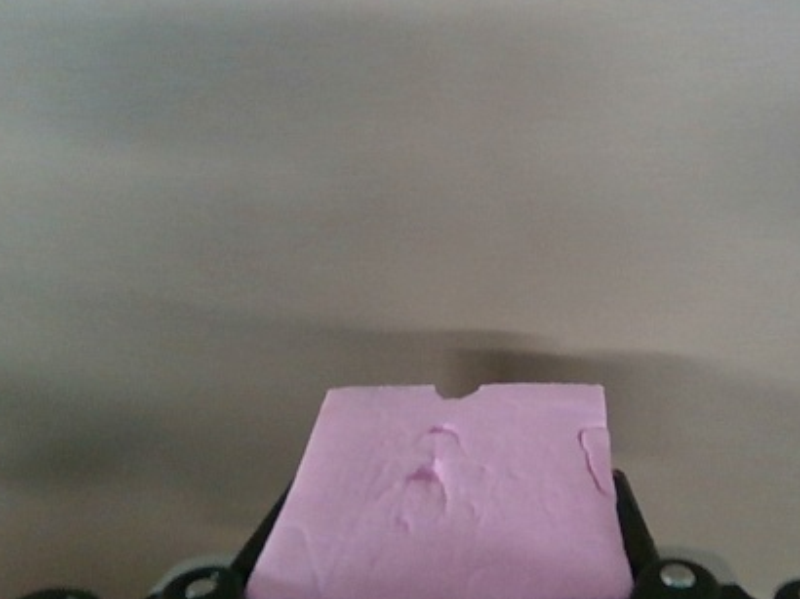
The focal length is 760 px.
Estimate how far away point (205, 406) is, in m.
0.216
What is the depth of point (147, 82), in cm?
18.9
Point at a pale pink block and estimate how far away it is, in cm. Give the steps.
Location: (430, 500)
Opposite edges: (287, 499), (613, 492)
Apparent size = √((613 - 287)² + (499 - 492)²) = 326 px
Physical size ≈ 5.6 cm
Depth = focal length × physical size / apparent size = 760 × 5.6 / 326 = 13.1 cm
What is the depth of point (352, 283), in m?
0.201
